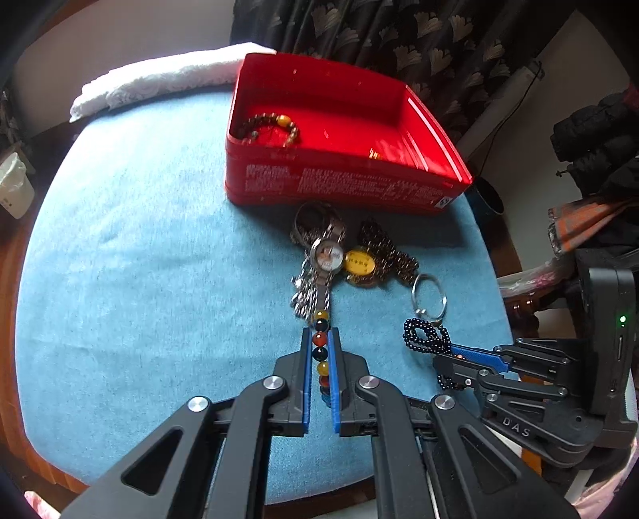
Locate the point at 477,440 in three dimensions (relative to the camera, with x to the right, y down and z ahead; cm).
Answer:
(4.6, 4.9, 4.7)

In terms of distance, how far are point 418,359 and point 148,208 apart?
27.3 centimetres

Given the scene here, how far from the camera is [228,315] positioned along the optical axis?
0.164 m

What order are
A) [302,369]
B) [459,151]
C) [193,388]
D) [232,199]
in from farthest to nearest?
[459,151]
[232,199]
[193,388]
[302,369]

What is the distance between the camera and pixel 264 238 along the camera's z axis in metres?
0.195

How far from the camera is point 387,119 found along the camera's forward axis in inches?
13.21

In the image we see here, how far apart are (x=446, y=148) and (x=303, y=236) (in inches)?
8.49

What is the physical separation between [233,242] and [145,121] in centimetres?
23.0

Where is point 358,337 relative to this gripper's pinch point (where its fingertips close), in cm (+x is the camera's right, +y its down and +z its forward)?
(3.1, 1.7, 5.4)

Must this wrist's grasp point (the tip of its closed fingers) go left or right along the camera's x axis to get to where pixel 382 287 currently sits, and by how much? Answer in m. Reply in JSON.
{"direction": "right", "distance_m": 0.055}

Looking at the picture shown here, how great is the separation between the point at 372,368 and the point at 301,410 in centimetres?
12.1

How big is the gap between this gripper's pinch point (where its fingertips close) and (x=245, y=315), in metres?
0.065

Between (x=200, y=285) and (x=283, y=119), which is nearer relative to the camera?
(x=200, y=285)

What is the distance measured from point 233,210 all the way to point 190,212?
3.8 cm

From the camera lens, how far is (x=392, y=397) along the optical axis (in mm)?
69

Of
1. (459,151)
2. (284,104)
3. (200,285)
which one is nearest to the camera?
(200,285)

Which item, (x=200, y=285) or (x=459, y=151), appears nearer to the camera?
(x=200, y=285)

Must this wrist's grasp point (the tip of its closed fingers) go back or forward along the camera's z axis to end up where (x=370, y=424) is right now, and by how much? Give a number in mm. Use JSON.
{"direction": "back", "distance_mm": 66}

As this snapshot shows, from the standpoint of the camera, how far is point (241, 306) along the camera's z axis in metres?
0.170

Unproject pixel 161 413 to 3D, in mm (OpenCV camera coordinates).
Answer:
(-108, 97, 121)

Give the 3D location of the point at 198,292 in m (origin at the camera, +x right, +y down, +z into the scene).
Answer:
(-0.089, 0.015, 0.164)

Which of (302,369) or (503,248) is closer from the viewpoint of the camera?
(302,369)

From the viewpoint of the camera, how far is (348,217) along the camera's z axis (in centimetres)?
22.8

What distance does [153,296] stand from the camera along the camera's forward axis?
152 mm

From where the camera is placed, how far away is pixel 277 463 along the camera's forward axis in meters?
0.130

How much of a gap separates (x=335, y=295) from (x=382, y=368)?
7.0 cm

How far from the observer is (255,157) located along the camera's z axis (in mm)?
155
